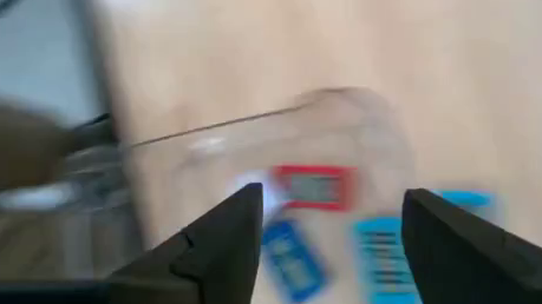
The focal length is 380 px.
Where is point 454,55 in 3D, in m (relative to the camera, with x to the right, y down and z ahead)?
(0.133, -0.070, 0.264)

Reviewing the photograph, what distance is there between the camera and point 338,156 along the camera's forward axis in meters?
0.308

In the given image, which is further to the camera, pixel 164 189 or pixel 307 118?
pixel 164 189

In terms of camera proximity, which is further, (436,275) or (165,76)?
(165,76)

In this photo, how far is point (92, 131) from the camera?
0.442 metres

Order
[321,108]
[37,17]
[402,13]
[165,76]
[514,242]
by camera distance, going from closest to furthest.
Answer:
[514,242]
[402,13]
[321,108]
[165,76]
[37,17]

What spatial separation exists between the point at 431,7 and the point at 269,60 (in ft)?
0.460

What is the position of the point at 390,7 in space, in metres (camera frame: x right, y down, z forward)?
(0.093, -0.113, 0.287)

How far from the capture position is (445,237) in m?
0.077

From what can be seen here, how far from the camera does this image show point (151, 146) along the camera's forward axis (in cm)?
40.7

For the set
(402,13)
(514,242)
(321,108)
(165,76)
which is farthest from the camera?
(165,76)

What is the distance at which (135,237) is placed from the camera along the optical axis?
16.09 inches

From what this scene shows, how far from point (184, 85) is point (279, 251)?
0.186 m

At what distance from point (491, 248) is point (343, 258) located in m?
0.250

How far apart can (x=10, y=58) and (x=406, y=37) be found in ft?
6.969

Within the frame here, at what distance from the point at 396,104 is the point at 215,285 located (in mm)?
251

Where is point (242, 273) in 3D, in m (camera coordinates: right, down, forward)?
(-0.006, 0.026, 0.083)

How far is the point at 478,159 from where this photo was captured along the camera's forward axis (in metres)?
0.257

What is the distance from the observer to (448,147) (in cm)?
26.7

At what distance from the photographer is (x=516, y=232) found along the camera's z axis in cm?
24.6

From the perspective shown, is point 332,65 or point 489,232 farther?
point 332,65

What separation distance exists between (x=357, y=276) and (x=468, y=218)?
0.237 meters

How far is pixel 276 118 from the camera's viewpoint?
0.335 m
